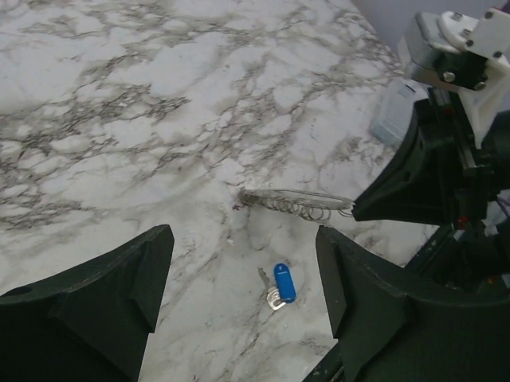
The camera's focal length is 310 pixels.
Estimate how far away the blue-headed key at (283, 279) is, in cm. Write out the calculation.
True size ~ 4.8 cm
Edge pixels: (279, 263), (290, 302)
Size in the image = sqrt((290 - 279)**2 + (302 - 263)**2) = 41 px
Depth = focal length * true size / size in the image = 310 * 4.8 / 41 = 36.3 cm
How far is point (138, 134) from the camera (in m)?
0.391
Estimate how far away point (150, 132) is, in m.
0.399
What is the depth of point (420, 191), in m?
0.250
